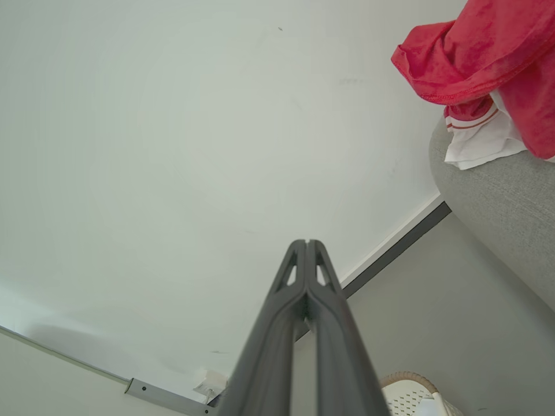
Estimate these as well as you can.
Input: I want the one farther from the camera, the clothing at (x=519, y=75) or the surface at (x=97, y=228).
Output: The surface at (x=97, y=228) is more distant.
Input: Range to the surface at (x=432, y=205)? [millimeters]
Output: The surface at (x=432, y=205) sits about 689 millimeters away.
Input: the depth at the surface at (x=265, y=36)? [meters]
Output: Somewhere near 0.568 meters.
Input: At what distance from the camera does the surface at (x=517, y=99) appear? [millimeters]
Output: Maybe 198 millimeters.
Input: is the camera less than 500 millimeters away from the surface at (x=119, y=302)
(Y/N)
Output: N
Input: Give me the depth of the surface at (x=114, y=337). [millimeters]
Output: Somewhere near 971 millimeters.
